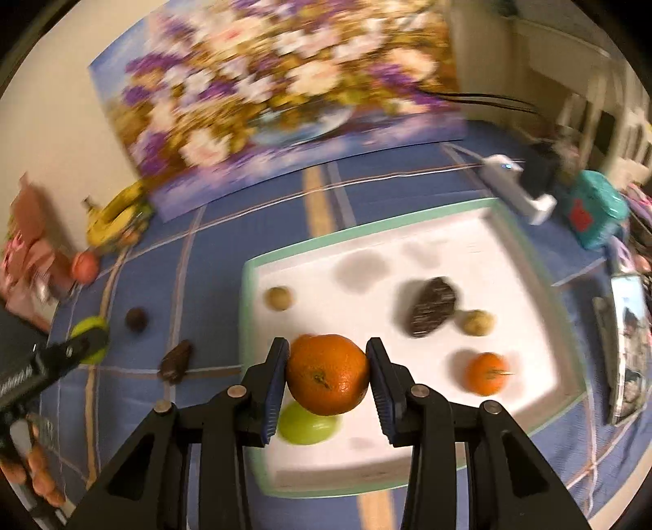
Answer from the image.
From the viewpoint of this photo, point (163, 411) is 62 millimetres away.
Point (392, 463) is at a depth of 155 millimetres.
The camera is separated from point (331, 425) by 159 millimetres.
Between point (389, 399) and point (403, 317), the greater distance from the camera belongs to point (403, 317).
Point (163, 411) lies at a distance from point (331, 425) of about 129 millimetres.
Relative to the camera, point (359, 174) is deeper than point (170, 379) by 125 millimetres.
The straight-line distance between point (359, 174) and point (392, 463) is 351 millimetres.
Measured point to point, point (389, 399) and point (403, 317) are 150 millimetres apart.
